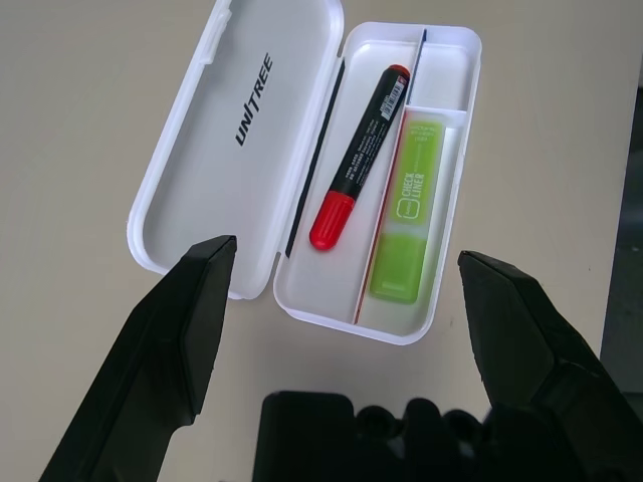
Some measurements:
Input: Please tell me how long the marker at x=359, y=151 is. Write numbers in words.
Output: five inches
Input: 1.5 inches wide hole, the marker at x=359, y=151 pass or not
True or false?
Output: true
